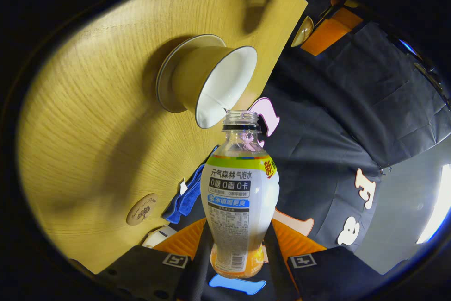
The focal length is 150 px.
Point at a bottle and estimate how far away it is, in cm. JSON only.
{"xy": [240, 174], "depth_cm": 9.3}
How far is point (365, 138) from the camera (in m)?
0.93
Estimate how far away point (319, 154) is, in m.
0.91
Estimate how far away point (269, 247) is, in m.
0.09
